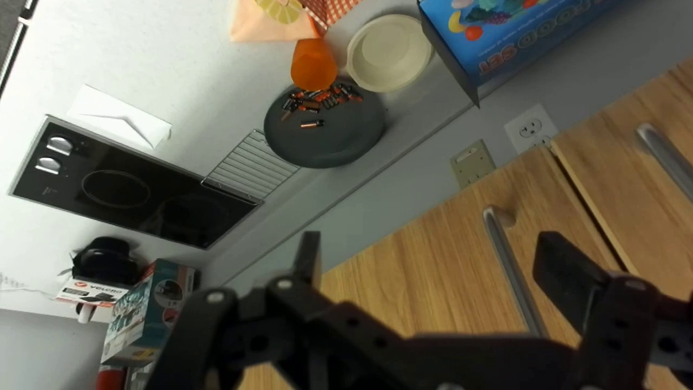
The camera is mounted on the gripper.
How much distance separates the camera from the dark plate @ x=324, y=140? The camera is separated from the dark plate @ x=324, y=140 by 90.8 centimetres.
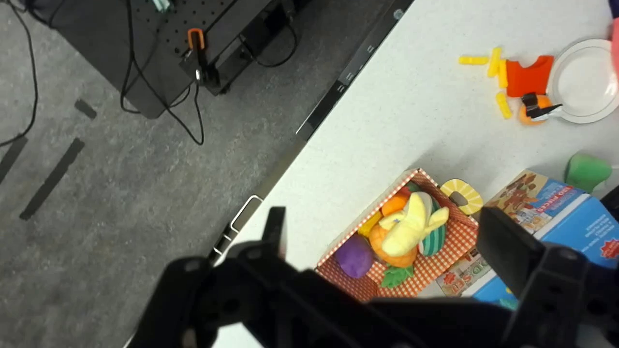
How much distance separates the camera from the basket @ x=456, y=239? The camera is separated from the basket @ x=456, y=239 by 65.1 centimetres.
